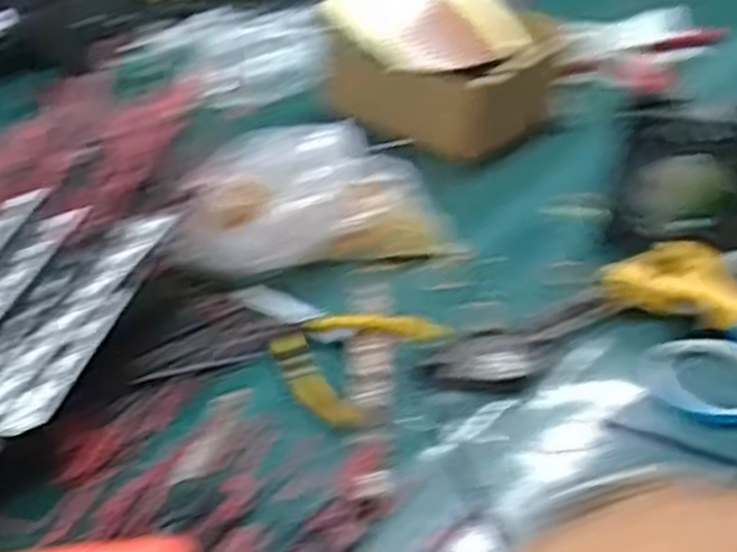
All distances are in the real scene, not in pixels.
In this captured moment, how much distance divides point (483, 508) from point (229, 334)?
253 millimetres

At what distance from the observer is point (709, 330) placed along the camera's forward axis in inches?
28.72

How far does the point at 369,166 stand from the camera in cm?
78.9

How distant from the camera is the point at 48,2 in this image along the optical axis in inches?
44.04

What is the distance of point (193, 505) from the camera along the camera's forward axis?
54.7 cm

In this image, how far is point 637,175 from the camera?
0.811 m

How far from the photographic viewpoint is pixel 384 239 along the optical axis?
80.1 cm

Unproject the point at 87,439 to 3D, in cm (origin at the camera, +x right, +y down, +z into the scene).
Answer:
(-20.1, 11.6, 60.8)

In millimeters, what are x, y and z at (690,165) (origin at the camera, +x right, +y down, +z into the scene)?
(252, -82, 791)

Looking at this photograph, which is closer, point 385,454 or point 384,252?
point 385,454

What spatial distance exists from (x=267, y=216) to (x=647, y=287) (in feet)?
0.985

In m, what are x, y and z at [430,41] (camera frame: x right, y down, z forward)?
(0.054, -0.222, 0.943)

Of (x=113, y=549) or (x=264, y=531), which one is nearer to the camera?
(x=113, y=549)

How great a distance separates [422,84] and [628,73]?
10.96 inches

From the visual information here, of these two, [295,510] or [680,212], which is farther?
[680,212]

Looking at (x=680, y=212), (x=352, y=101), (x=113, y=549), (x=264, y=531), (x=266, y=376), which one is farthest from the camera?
(x=352, y=101)

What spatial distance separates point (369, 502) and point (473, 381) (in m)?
0.159

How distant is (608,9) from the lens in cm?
144.5

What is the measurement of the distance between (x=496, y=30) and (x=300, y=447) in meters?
0.511

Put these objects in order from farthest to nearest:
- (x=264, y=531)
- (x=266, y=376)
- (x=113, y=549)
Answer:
(x=266, y=376) > (x=264, y=531) > (x=113, y=549)

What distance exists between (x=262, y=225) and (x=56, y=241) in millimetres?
170

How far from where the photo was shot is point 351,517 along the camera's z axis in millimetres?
544

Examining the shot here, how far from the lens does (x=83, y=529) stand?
52.2 cm
